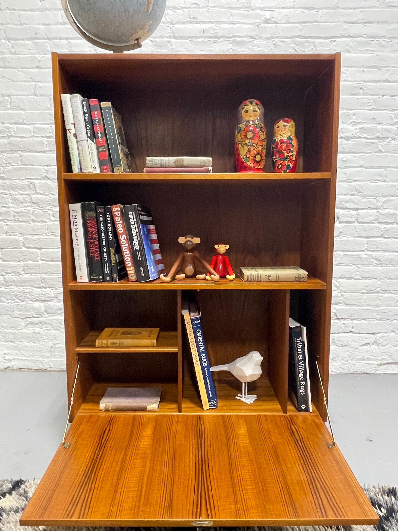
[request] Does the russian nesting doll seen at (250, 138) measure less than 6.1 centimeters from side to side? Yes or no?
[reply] No.
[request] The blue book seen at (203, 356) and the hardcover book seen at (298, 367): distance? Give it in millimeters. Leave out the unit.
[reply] 274
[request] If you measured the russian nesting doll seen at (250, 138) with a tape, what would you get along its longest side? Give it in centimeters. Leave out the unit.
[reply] 20.7
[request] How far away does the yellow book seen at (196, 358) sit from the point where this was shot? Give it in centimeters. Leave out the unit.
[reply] 132.8
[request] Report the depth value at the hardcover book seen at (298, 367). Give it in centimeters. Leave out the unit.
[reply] 131.4
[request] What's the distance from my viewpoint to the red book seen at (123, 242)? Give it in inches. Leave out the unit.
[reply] 51.0
